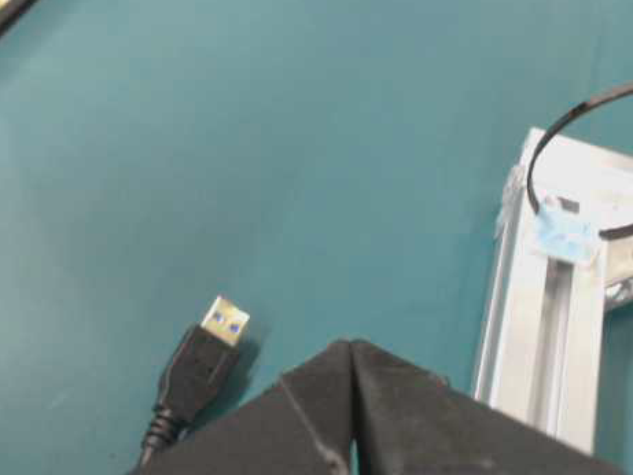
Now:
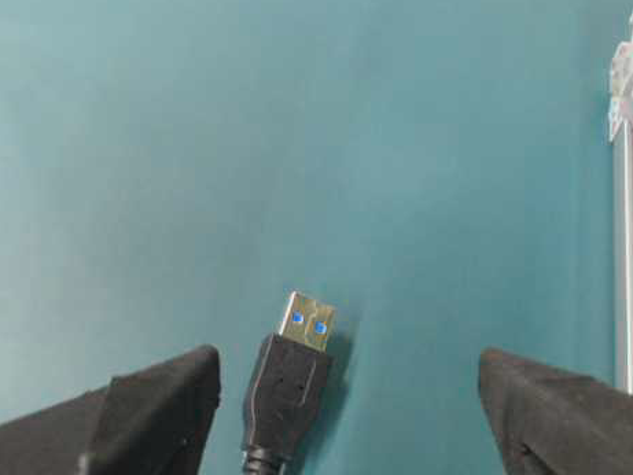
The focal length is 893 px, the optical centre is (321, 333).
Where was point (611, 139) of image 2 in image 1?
[496, 237]
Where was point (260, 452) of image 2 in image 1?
[166, 412]
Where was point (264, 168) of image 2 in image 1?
[213, 206]
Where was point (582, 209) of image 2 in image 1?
[463, 284]
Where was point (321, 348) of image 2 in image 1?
[233, 344]
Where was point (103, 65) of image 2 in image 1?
[97, 105]
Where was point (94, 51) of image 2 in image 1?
[91, 93]
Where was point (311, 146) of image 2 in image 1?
[254, 197]
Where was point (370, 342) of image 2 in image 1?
[273, 350]
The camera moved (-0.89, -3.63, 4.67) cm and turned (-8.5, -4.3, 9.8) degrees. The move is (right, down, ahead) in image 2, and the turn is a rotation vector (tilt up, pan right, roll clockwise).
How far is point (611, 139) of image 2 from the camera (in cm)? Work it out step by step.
Same point in image 1: (496, 237)
Lens distortion: small
With the camera's turn undone = (496, 237) rotated by (8.5, 4.3, -9.8) degrees = (541, 61)
Disparity in y = 61 - 139 = -78 px
Pixels from centre = 61 - 333 = -272 px
Depth = (focal length · move down - pixels from centre · move ahead) / disparity = (893 · (-3.63) - (-272) · 4.67) / (-78) = (-3241.59 - (-1270.24)) / (-78) = -1971.35 / (-78) = 25.3 cm
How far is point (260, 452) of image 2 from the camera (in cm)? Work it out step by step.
Same point in image 1: (166, 412)
Lens distortion: small
With the camera's turn undone = (166, 412) rotated by (8.5, 4.3, -9.8) degrees = (239, 299)
Disparity in y = 299 - 452 = -153 px
Pixels from centre = 299 - 333 = -34 px
Depth = (focal length · move down - pixels from centre · move ahead) / disparity = (893 · (-3.63) - (-34) · 4.67) / (-153) = (-3241.59 - (-158.78)) / (-153) = -3082.81 / (-153) = 20.1 cm
